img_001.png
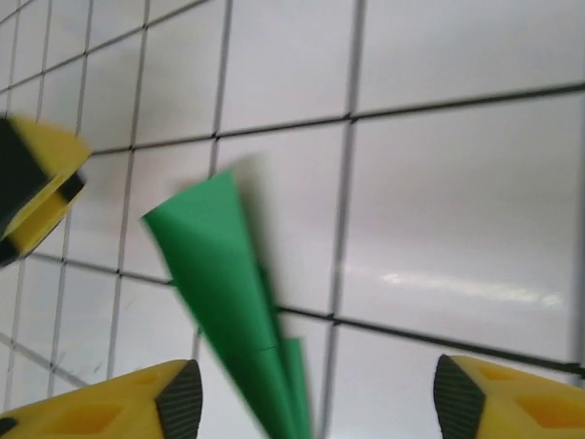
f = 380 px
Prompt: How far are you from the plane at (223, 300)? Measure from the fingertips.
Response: Approximately 13.6 cm

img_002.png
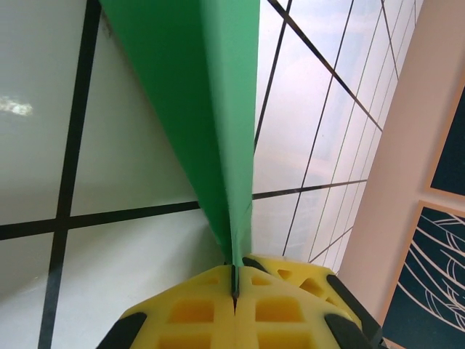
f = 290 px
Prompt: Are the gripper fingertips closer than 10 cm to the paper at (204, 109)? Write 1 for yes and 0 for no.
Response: 1

